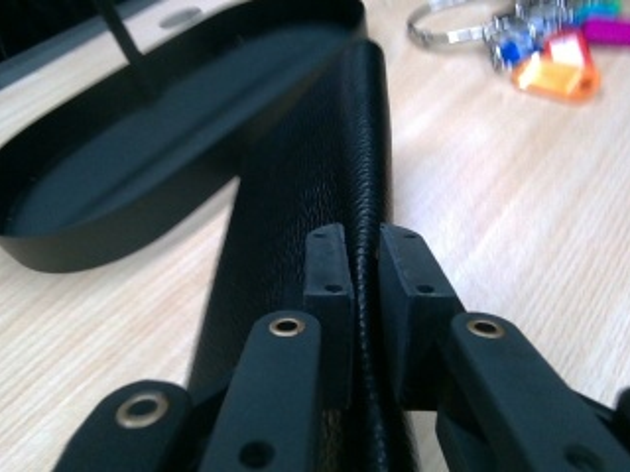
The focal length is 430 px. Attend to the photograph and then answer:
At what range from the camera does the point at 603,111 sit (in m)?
0.221

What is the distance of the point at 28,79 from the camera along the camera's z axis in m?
0.451

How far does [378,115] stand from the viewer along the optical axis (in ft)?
0.591

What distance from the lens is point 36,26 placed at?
1473mm

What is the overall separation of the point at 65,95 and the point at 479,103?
0.368 m

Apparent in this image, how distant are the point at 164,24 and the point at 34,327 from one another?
38.5cm

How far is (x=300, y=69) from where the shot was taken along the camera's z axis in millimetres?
325

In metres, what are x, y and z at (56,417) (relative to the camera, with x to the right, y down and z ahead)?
(-0.106, 0.075, 0.175)

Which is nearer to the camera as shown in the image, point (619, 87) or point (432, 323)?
point (432, 323)

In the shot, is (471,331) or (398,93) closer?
(471,331)

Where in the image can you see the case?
(315, 185)

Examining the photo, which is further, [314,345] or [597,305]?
[597,305]

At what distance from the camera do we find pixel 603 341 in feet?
0.478

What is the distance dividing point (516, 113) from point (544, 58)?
0.147 ft

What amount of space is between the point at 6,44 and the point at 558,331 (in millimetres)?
1833

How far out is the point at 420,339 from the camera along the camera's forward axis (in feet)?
0.253

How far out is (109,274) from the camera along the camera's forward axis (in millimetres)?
225

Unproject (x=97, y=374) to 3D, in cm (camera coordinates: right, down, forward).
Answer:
(-9.4, 6.0, 18.5)
